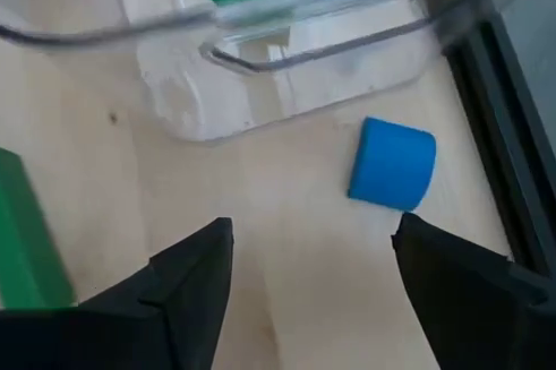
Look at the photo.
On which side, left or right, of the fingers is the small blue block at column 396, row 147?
Right

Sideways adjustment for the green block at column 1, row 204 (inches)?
Left: 4.7 in

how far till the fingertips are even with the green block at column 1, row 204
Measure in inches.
Approx. 1.2 in

